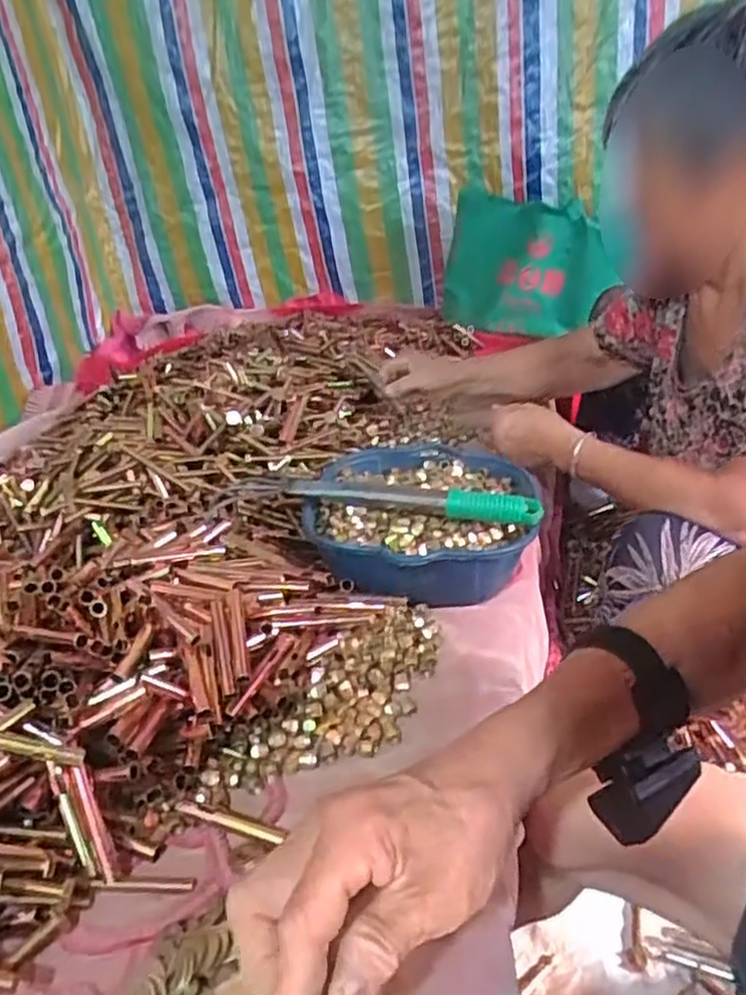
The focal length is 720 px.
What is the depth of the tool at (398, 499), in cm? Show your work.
Edge pixels: (226, 493), (542, 508)
Physical size across the view: about 31.2 cm
Apparent size = sqrt((542 - 226)^2 + (508 - 493)^2) = 316 px
Distance = focal length * physical size / apparent size = 720 * 31.2 / 316 = 71.1 cm
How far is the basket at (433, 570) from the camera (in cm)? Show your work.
Edge pixels: (303, 528), (539, 528)
Physical size across the view: about 24.5 cm
Apparent size = 539 - 303 = 236 px
Distance = focal length * physical size / apparent size = 720 * 24.5 / 236 = 74.7 cm
